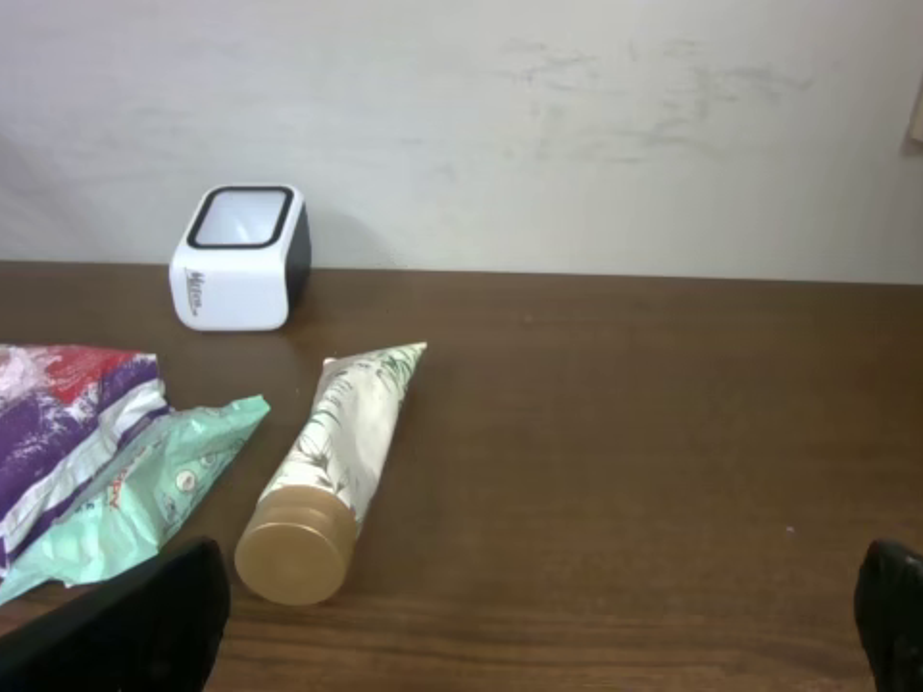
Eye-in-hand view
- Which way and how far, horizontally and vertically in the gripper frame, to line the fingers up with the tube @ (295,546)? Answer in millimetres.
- left 105 millimetres and down 121 millimetres
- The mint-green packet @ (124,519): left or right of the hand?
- left
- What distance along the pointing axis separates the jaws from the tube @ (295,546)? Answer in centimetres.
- 13.6 centimetres
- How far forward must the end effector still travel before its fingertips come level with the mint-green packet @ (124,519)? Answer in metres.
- 0.148 metres
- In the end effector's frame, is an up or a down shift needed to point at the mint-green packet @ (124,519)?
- down
